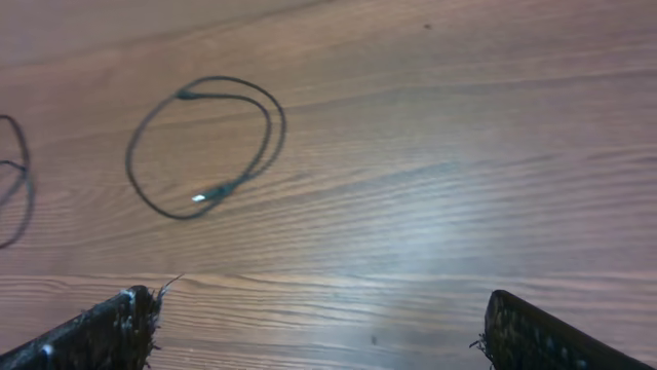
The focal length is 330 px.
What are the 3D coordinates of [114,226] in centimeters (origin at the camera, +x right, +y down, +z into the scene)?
(-29.0, 5.9, 45.4)

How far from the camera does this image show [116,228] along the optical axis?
0.45m

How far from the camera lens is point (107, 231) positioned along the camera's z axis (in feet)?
1.49

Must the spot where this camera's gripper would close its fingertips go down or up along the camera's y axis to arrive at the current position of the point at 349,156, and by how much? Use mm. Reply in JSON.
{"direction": "up", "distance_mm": 67}

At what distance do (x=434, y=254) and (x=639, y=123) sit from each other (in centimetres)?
24.3

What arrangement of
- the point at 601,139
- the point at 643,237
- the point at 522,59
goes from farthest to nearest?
the point at 522,59
the point at 601,139
the point at 643,237

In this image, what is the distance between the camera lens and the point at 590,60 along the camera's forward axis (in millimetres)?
361

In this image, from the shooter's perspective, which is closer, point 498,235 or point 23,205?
point 498,235

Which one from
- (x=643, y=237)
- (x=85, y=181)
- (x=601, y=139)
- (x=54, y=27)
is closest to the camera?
(x=643, y=237)

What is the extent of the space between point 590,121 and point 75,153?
685mm

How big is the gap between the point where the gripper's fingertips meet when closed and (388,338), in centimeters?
27.6

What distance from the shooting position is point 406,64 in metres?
0.41

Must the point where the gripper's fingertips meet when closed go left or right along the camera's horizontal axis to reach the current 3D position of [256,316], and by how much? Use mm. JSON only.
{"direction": "left", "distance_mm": 78}

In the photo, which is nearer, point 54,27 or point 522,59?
point 522,59

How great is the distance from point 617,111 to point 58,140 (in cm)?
75.5

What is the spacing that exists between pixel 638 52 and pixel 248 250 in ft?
1.57

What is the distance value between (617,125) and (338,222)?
30.5cm

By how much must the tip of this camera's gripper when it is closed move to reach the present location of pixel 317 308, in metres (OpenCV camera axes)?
(-0.008, 0.100, 0.264)

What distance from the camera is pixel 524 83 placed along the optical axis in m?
0.37

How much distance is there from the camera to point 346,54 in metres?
0.44

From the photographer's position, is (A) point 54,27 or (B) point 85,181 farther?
(A) point 54,27

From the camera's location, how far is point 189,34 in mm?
522

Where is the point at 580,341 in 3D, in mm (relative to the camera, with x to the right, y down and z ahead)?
(50, 31, 64)

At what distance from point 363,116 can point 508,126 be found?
0.16 m

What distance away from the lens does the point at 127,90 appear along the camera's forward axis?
0.52 metres

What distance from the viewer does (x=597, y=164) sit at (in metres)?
0.33

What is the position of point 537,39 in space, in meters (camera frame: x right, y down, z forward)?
(0.246, -0.167, 0.383)
